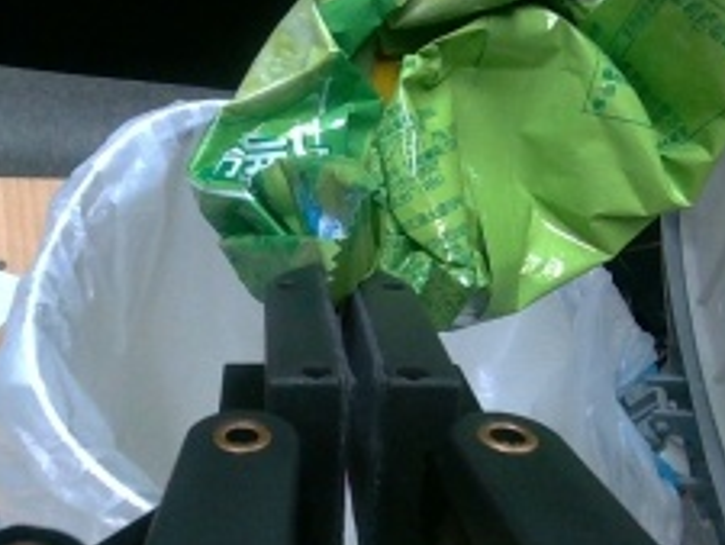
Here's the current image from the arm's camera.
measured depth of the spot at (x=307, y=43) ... 13.7 centimeters
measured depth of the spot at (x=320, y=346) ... 8.5 centimeters
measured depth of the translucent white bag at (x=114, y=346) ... 24.7 centimeters
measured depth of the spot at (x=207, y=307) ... 30.1 centimeters
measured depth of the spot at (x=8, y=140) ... 126.6 centimeters
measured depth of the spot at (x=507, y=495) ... 6.5 centimeters
